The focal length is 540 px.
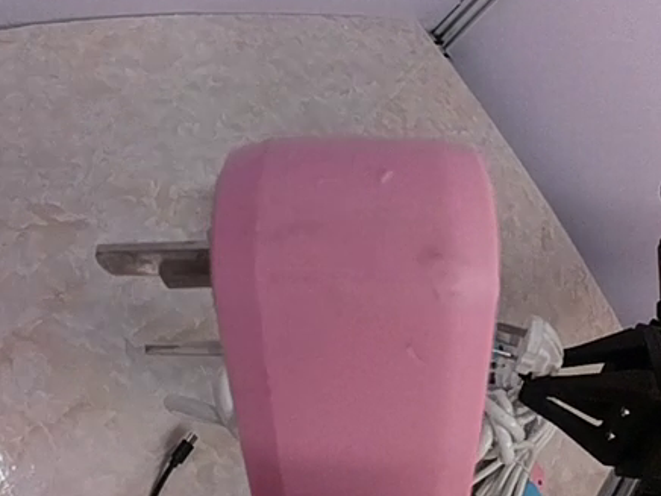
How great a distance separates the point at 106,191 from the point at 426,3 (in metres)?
0.616

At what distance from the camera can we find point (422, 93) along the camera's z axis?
719 mm

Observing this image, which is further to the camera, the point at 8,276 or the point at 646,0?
the point at 646,0

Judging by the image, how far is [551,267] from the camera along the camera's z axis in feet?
2.255

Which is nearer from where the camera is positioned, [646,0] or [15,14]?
[15,14]

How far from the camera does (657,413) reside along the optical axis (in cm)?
25.2

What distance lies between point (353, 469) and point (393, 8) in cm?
79.6

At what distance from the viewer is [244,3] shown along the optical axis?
22.78 inches

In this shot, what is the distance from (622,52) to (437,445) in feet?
2.702

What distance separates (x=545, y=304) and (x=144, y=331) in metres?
0.490

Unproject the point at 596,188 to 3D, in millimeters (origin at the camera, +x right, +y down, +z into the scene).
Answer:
(423, -94, 779)

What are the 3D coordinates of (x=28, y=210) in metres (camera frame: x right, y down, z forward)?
(-0.221, -0.027, 0.349)

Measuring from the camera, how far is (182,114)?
47.1cm

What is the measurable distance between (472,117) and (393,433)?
0.761 m

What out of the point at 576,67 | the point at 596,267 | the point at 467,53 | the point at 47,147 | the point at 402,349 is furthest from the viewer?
the point at 467,53

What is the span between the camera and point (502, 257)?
2.082 feet

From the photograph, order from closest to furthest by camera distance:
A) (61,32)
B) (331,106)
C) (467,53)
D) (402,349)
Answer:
(402,349) < (61,32) < (331,106) < (467,53)

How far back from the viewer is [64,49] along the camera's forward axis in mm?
429

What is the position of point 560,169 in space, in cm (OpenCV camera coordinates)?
(37.6, -12.9, 81.8)

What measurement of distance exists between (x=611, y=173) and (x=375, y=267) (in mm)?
830

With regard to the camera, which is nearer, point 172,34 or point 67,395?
point 67,395

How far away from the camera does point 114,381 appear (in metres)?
0.331

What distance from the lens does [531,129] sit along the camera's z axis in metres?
0.837
